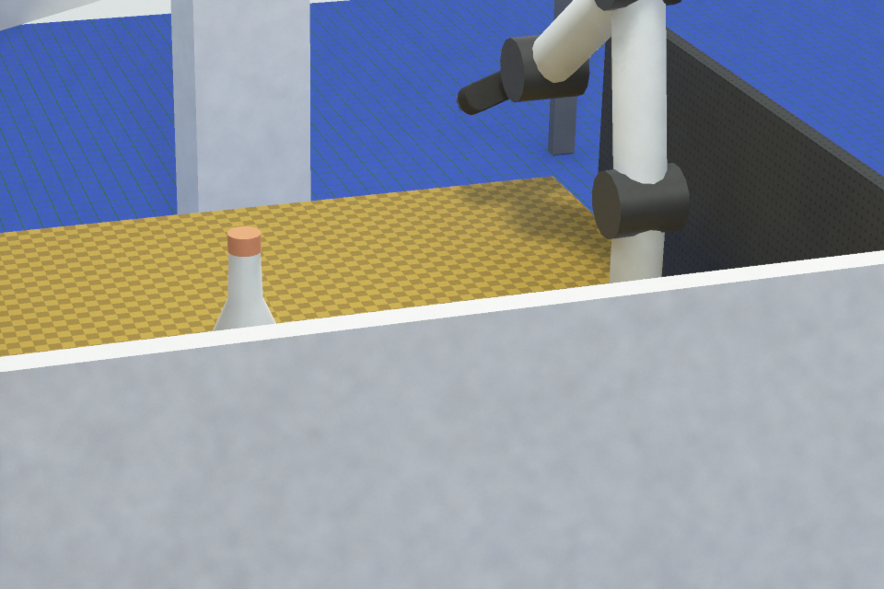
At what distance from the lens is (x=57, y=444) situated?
1.260 m

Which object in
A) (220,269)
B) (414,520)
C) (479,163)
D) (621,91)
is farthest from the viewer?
(479,163)

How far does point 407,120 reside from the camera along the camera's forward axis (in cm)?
560.5

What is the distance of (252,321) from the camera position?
6.222ft

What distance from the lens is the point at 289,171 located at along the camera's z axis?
4.388 meters

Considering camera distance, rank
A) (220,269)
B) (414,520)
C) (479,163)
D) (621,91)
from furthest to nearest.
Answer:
(479,163)
(220,269)
(621,91)
(414,520)

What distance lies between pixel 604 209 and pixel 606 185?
0.096 feet

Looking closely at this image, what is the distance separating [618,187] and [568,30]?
210 mm

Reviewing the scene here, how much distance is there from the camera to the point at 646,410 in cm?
139.1

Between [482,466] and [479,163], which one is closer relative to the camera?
[482,466]

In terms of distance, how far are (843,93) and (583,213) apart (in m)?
3.307

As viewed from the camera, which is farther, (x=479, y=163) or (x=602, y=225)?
(x=479, y=163)

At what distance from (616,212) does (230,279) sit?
58.7cm

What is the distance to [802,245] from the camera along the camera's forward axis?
236.0cm

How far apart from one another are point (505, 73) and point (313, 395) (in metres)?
1.307

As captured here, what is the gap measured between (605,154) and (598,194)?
0.510 meters

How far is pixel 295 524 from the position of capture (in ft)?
4.387

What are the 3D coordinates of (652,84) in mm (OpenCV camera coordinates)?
(230, -230, 2307)

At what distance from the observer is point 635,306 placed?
1.355m

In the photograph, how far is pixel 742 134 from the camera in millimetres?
2471

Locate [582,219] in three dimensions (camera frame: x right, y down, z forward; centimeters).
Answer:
(18.2, -9.7, 273.1)

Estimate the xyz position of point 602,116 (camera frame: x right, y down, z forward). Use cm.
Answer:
(21.8, -24.2, 286.8)

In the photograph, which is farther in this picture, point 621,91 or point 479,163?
point 479,163
